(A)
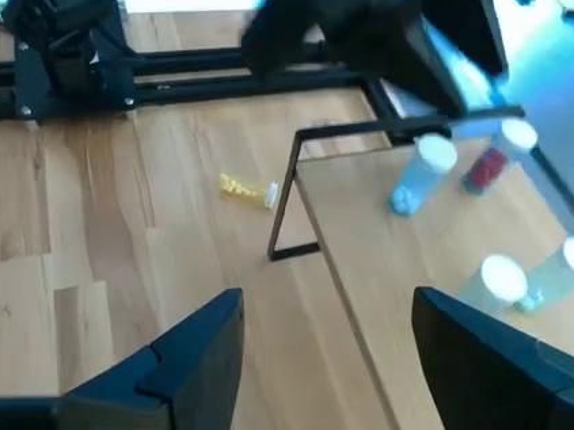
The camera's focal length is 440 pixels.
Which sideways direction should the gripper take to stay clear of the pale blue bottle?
Left.
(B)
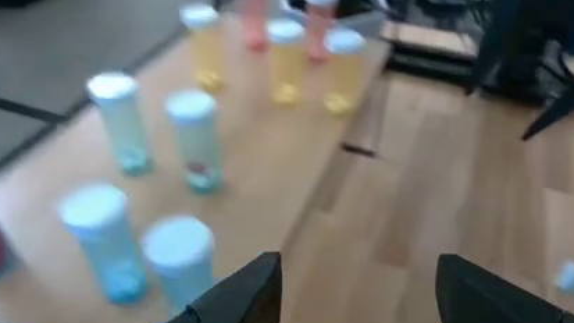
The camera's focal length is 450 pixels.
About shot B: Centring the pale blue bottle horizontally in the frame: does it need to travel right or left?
Right.
